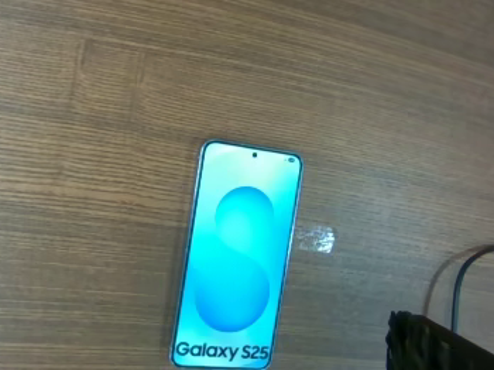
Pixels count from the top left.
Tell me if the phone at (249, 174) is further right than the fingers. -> Yes.
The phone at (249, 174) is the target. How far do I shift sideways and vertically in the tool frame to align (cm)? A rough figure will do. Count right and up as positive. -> 4, -6
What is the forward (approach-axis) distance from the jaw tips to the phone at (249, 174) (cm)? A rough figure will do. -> 19
